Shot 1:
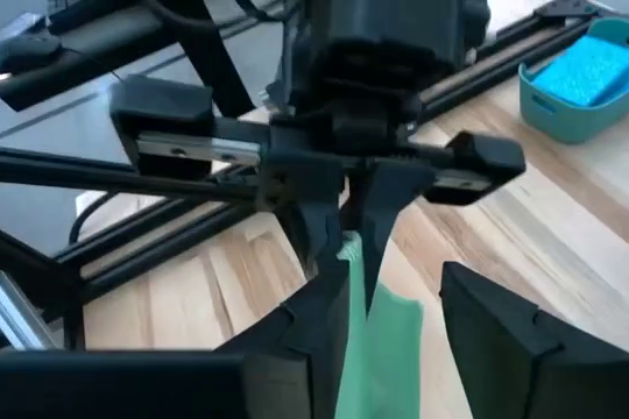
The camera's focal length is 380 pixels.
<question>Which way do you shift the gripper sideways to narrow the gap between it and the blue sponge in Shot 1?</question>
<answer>right</answer>
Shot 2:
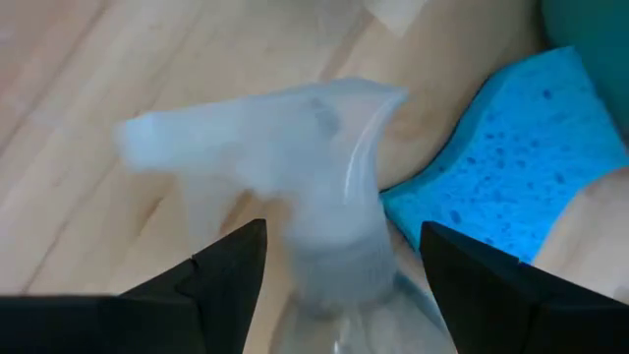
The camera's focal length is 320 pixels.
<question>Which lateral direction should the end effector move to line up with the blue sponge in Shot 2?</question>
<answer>right</answer>
